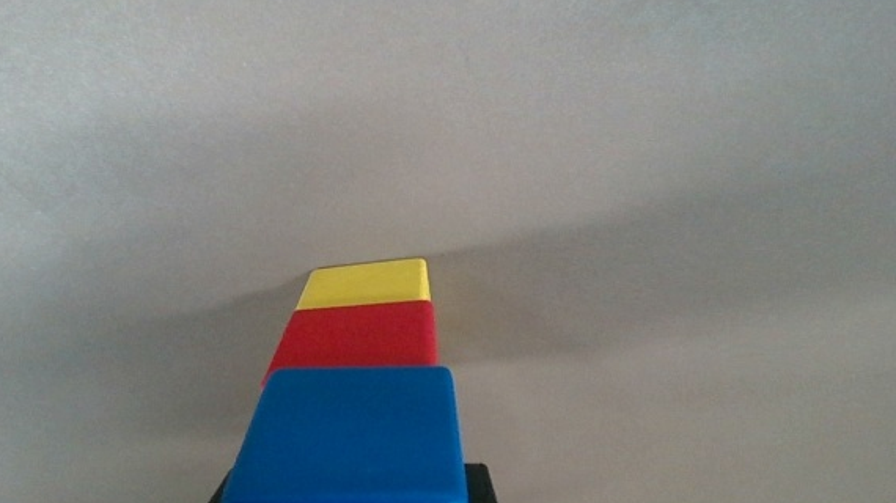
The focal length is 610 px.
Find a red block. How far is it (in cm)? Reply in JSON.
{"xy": [384, 332], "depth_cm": 19.3}
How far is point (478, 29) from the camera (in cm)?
22.1
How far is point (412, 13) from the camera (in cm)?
22.0
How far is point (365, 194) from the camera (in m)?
0.246
